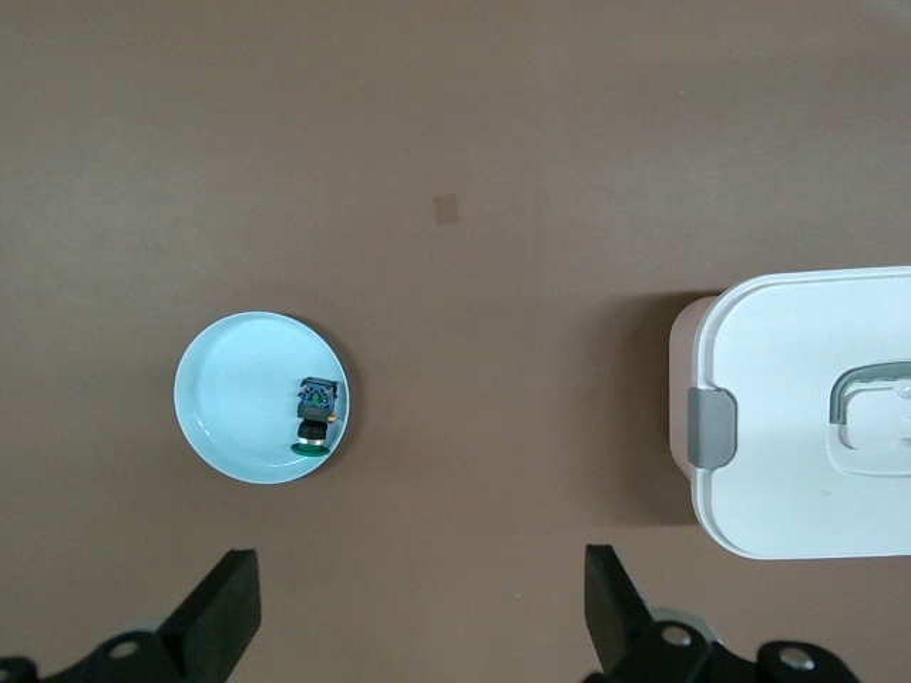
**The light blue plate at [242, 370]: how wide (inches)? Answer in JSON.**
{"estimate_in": 7.2}

